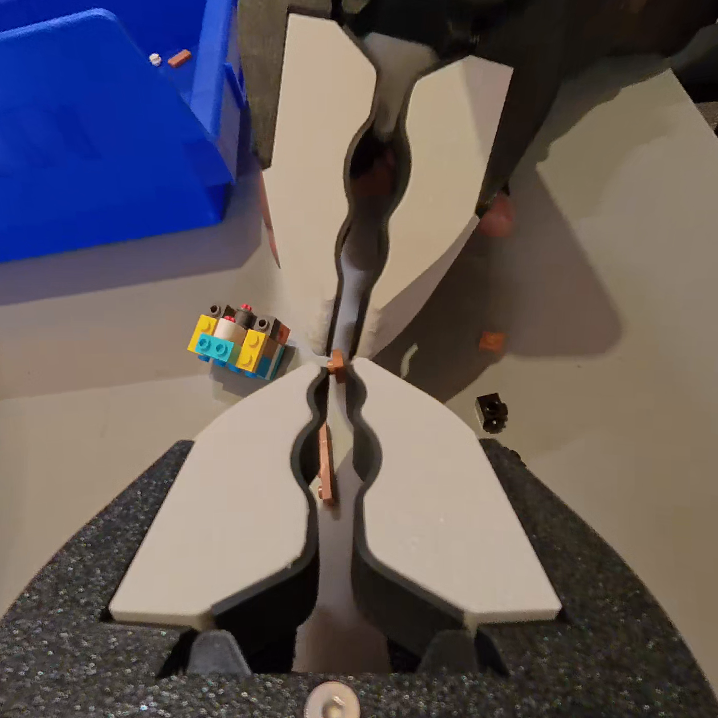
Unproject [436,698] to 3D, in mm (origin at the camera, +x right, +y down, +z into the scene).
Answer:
(9, 38, 48)

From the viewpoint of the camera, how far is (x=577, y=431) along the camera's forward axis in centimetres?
16.8

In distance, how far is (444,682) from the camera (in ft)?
0.162

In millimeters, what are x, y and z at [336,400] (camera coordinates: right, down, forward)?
(-10, 19, 187)

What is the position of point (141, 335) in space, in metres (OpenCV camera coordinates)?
(-0.107, -0.009, 0.220)

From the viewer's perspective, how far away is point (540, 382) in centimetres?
18.0

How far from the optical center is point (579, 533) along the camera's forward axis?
0.075 metres

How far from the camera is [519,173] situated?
240mm

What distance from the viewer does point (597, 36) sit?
25.1 centimetres

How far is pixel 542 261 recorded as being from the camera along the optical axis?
0.688 feet

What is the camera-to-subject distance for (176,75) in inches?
13.26

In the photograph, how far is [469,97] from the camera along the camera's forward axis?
0.453 feet

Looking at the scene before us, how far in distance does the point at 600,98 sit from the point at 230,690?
305 mm
